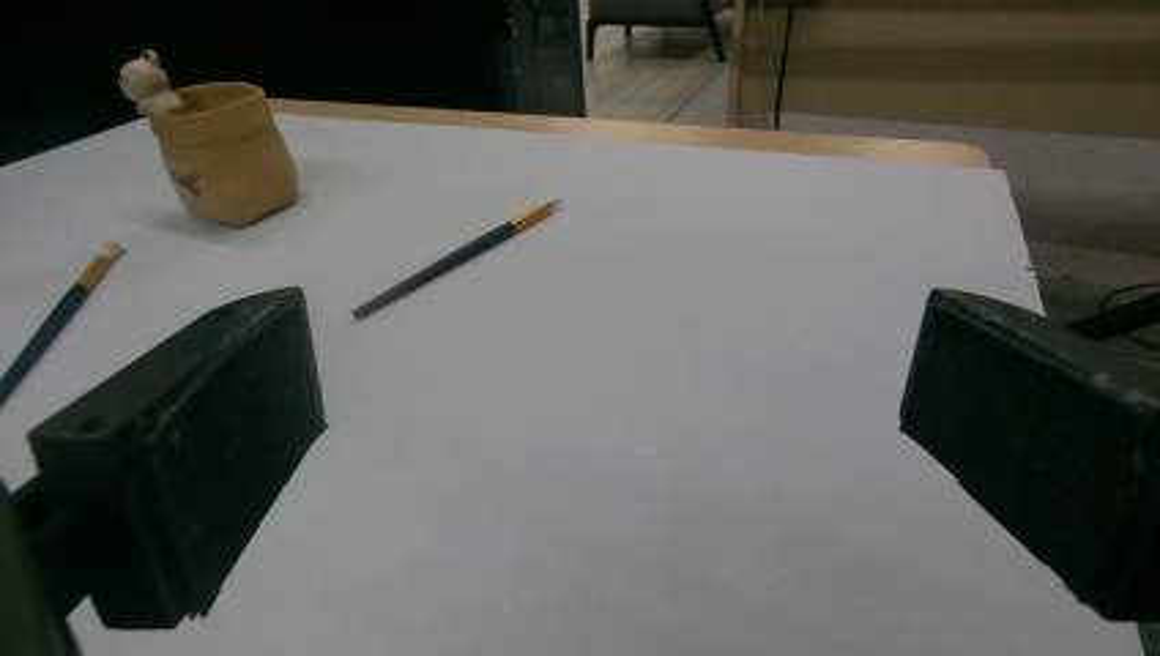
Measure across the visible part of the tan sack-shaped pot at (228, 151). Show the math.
Physical size ≈ 7.6 cm
Edge pixels: (162, 158), (266, 105)
Size in the image = √((266 - 162)² + (158 - 105)²) = 117 px
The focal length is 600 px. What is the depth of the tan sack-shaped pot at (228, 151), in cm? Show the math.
Distance from the camera = focal length × physical size / size in the image = 600 × 7.6 / 117 = 39.0 cm
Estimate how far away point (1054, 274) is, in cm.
140.9
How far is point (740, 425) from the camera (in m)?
0.220
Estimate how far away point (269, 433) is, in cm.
7.5
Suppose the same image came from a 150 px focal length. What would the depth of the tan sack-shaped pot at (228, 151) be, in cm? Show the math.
Distance from the camera = focal length × physical size / size in the image = 150 × 7.6 / 117 = 9.7 cm
